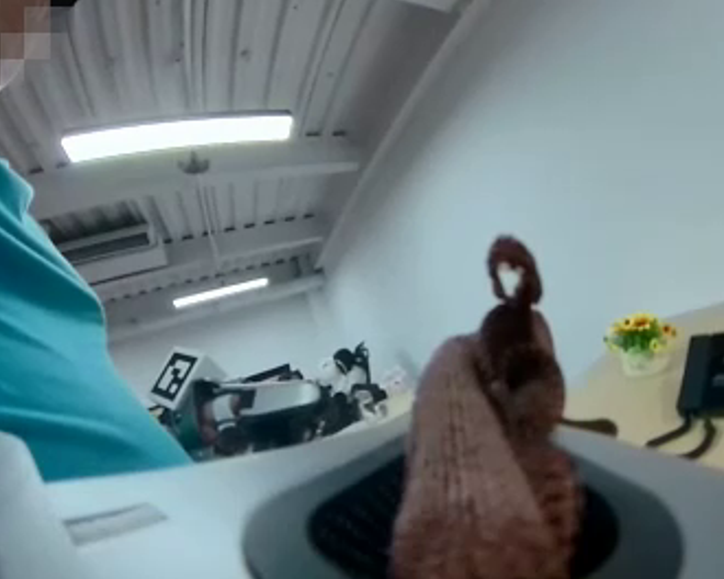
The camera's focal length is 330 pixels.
For my depth test, please say which of the phone near 716,369 and the spot at 249,325 is the farther object. The spot at 249,325
distance camera the spot at 426,273
Report lengths in meters. 2.54 m
Depth to the spot at 589,27, please. Report lengths in meters. 0.88 m
What's the additional depth of the spot at 420,211 compared with the spot at 448,152? Report lengths in meters. 0.46 m
